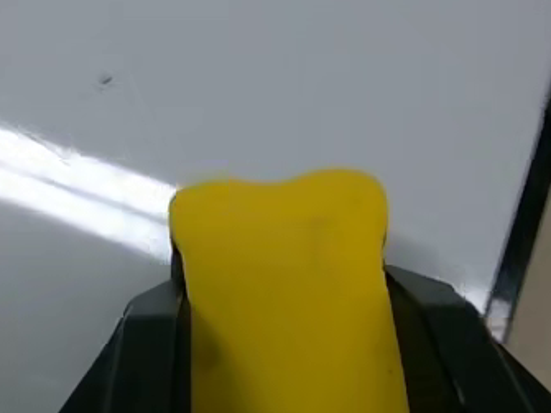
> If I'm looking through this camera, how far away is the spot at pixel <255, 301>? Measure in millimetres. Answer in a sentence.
In this image, the depth of the spot at pixel <255, 301> is roughly 94mm.
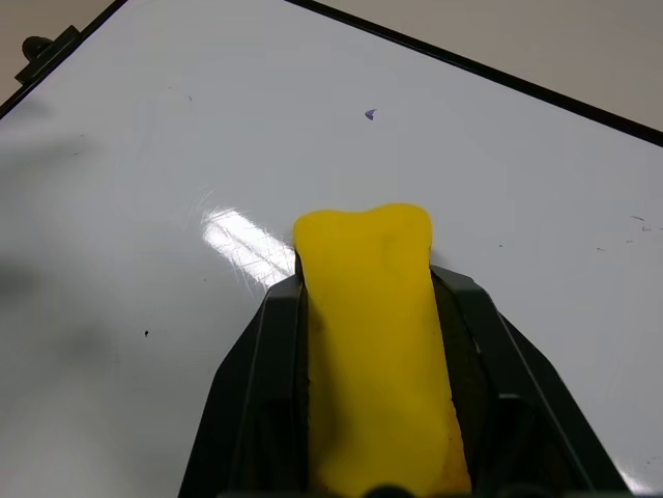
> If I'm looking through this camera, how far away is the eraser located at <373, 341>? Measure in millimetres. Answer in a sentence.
In this image, the depth of the eraser located at <373, 341> is roughly 84mm.
